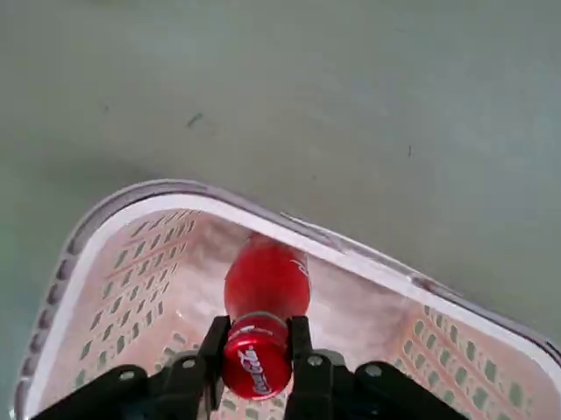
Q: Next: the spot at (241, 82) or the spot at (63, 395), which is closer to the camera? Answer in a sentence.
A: Of the spot at (63, 395) and the spot at (241, 82), the one nearer the lens is the spot at (63, 395).
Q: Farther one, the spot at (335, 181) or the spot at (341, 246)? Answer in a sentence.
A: For the spot at (335, 181) versus the spot at (341, 246), the deeper object is the spot at (335, 181).
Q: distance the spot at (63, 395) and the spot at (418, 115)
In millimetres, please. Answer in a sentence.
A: In the real scene, the spot at (63, 395) and the spot at (418, 115) are separated by 346 mm, point to point.
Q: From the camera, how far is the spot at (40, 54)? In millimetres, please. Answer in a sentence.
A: The spot at (40, 54) has a depth from the camera of 313 mm.
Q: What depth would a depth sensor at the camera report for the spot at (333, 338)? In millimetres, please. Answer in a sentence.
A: In camera coordinates, the spot at (333, 338) has a depth of 362 mm.
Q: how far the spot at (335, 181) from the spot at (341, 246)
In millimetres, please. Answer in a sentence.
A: The distance separating the spot at (335, 181) and the spot at (341, 246) is roughly 162 mm.
